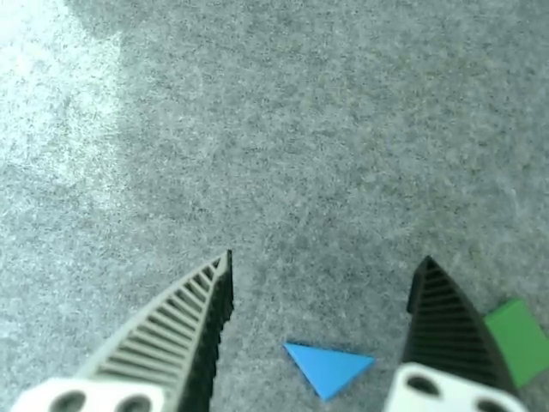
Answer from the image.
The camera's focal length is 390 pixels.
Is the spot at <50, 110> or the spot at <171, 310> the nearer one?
The spot at <171, 310> is in front.
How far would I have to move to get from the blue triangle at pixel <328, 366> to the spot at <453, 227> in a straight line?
It's about 9.4 centimetres.
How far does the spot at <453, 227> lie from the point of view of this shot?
Approximately 19.9 centimetres.
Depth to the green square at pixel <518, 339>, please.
About 17.5 centimetres.
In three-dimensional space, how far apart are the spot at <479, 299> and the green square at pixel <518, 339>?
It comes to 2.4 centimetres.
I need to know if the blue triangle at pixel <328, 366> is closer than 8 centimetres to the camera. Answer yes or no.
no
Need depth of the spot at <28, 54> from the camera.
It's about 19.2 centimetres away.
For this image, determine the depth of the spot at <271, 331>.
Looks like 18.9 centimetres.
